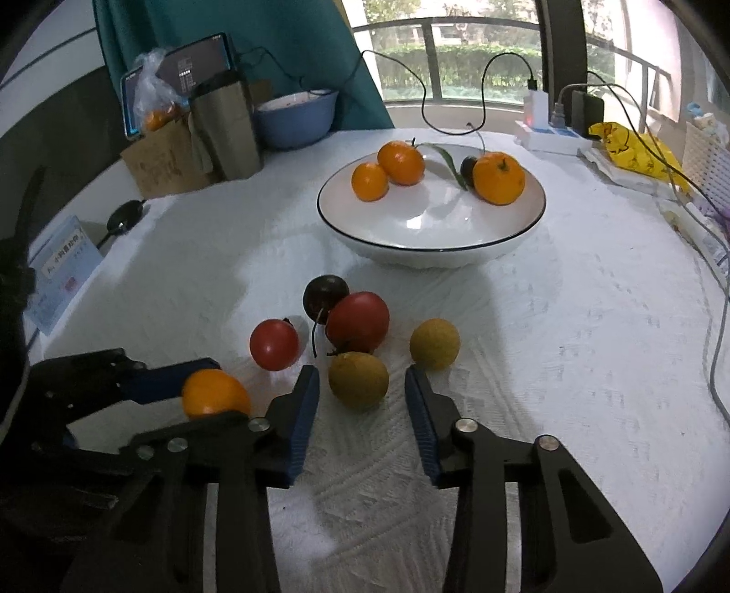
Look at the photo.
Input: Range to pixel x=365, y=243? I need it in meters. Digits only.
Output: 0.15
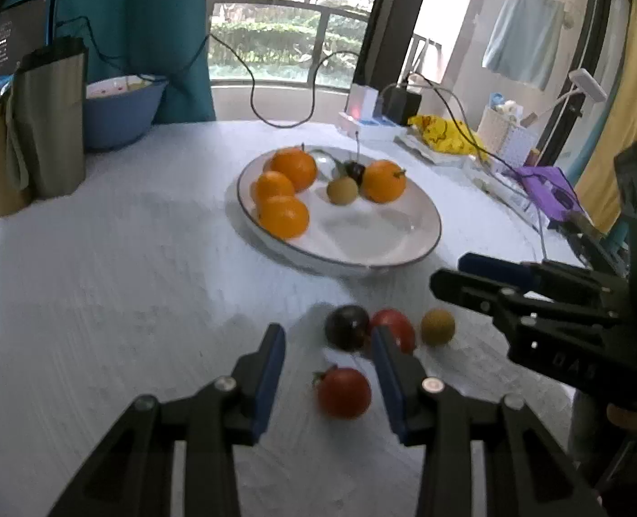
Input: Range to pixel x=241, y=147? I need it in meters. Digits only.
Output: 0.31
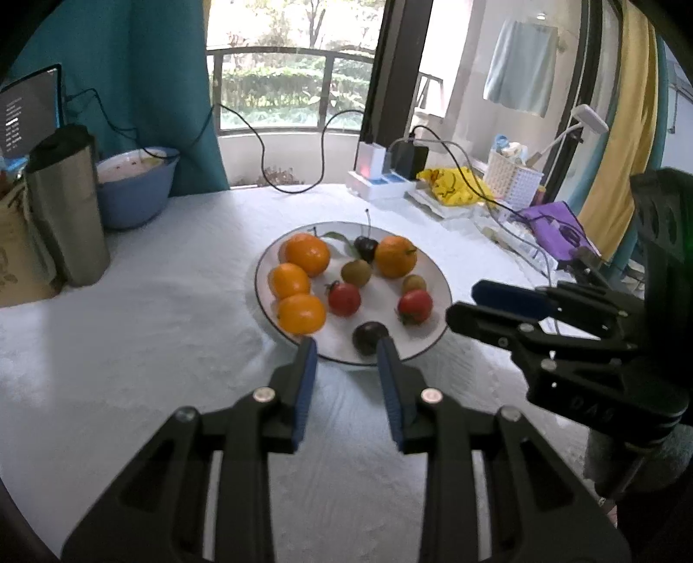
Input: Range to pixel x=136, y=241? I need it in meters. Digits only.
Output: 0.25
